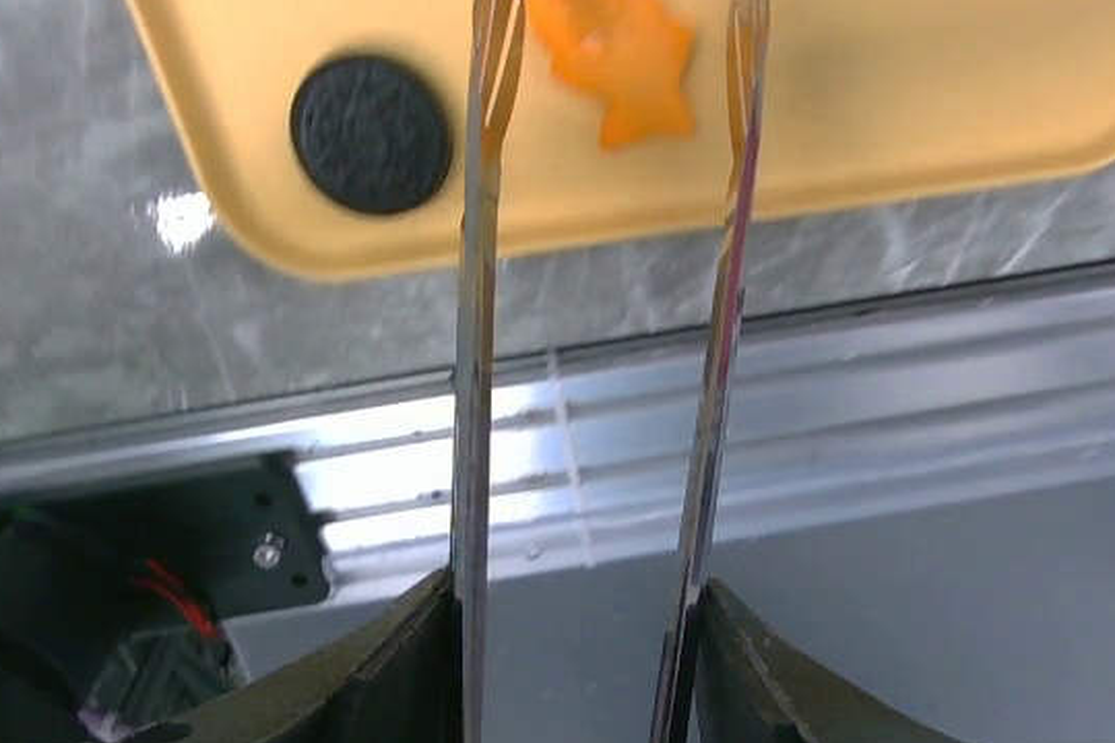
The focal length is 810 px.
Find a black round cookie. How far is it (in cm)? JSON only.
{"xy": [372, 139], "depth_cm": 23.3}
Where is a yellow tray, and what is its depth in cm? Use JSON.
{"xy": [899, 95], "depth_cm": 25.4}
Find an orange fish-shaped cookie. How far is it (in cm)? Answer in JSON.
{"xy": [616, 46], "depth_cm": 22.8}
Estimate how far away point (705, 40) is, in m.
0.239
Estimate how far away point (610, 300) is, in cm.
28.5
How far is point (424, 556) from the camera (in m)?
0.337
